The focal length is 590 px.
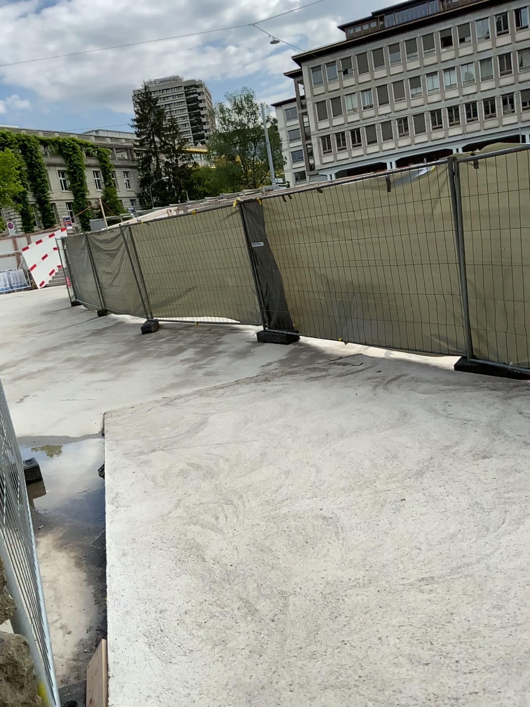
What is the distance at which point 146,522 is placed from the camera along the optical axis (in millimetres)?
3287

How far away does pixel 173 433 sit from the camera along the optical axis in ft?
16.4

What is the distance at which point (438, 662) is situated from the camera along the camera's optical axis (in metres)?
1.87

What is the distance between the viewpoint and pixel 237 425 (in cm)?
487

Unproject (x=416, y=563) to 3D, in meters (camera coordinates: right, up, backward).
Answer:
(0.63, -0.88, -2.44)

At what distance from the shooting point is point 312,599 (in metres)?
2.30

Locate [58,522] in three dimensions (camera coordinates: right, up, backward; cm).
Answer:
(-138, -113, -390)

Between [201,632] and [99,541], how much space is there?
5.31 ft

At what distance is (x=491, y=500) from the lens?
9.47ft

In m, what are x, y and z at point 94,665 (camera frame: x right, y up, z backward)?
(-0.65, -1.19, -2.23)

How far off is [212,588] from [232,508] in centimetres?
81

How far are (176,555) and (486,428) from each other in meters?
2.17

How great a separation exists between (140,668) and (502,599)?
131 centimetres

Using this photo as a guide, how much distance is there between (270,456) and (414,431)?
1.00m

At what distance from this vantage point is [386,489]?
3.20 m

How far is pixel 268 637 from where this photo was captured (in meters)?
2.11

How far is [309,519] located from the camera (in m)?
3.00
